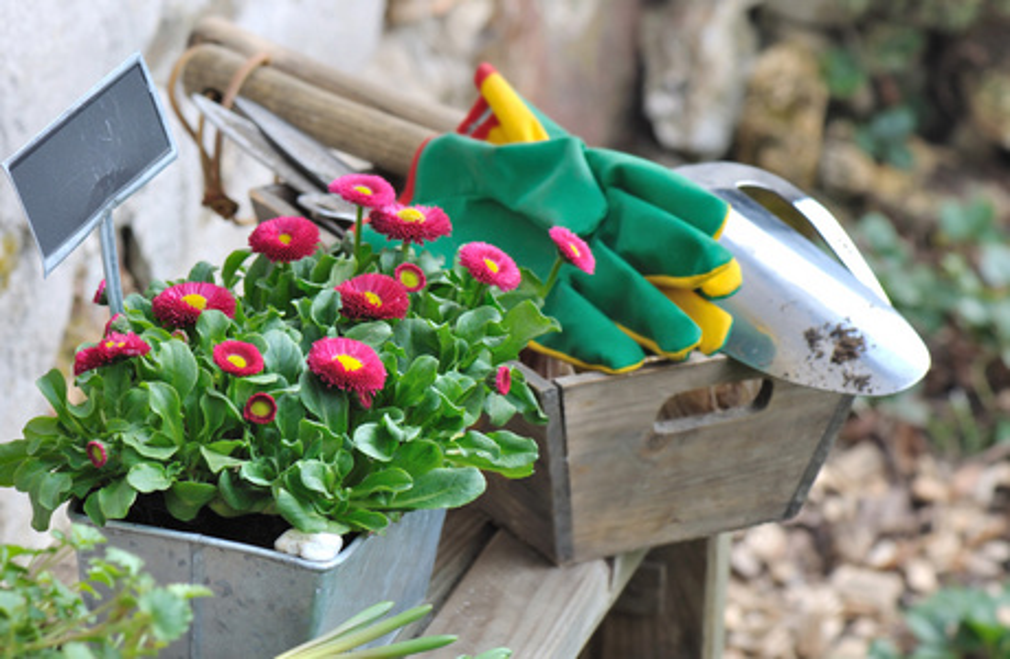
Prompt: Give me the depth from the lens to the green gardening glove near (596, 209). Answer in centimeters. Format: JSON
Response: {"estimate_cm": 78}

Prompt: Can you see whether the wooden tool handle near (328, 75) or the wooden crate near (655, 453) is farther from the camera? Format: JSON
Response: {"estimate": "wooden tool handle"}

